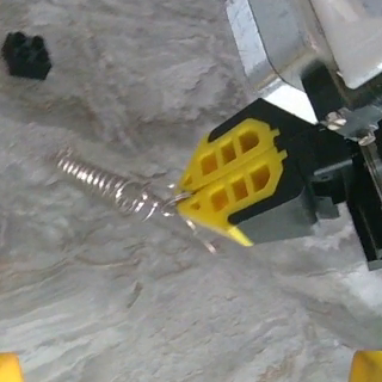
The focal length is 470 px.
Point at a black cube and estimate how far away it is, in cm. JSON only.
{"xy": [26, 55], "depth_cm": 38.0}
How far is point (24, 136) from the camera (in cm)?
35.6
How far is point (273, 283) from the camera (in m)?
0.423
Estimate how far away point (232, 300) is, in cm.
38.2
